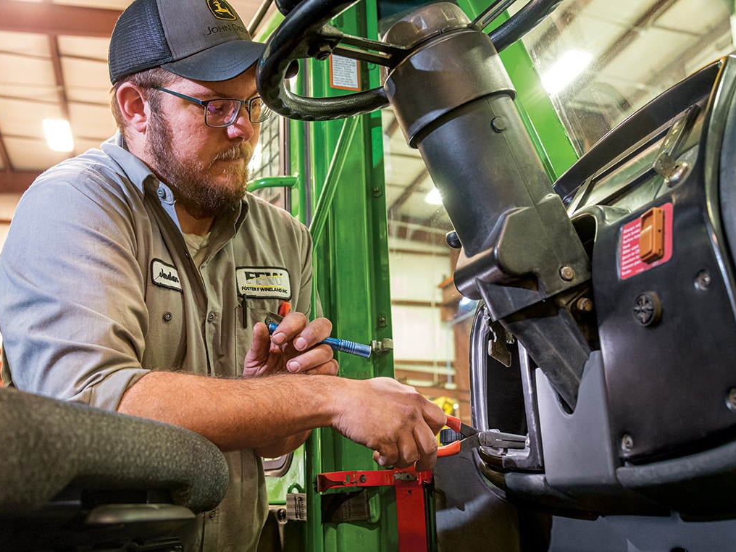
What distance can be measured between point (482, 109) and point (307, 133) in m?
1.36

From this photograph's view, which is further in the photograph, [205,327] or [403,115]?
[205,327]

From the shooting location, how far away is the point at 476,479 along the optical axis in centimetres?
121

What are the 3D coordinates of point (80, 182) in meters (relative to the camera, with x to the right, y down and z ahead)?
(-0.56, -0.18, 1.28)

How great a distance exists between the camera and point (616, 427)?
72 cm

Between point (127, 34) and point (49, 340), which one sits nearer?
point (49, 340)

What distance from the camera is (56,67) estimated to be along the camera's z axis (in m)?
6.89

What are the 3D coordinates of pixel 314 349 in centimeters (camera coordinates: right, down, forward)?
(-11, 15, 134)

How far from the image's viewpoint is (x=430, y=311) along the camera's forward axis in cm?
247

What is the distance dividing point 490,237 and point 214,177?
90 centimetres

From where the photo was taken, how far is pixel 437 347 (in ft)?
8.72

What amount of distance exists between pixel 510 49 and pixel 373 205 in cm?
55

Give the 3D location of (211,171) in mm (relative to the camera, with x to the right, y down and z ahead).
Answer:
(-360, -241, 1514)

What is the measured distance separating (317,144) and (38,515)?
1.74 m

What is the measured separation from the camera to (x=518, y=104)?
1611 millimetres

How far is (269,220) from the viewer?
1753 mm

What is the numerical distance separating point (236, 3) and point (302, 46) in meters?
4.23

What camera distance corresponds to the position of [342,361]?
1.77 metres

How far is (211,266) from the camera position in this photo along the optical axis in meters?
1.54

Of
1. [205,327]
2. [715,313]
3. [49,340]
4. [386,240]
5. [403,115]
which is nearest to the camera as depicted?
[715,313]

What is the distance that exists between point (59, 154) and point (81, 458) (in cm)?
959

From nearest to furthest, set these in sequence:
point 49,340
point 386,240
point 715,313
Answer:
point 715,313 < point 49,340 < point 386,240

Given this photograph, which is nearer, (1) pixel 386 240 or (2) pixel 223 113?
(2) pixel 223 113
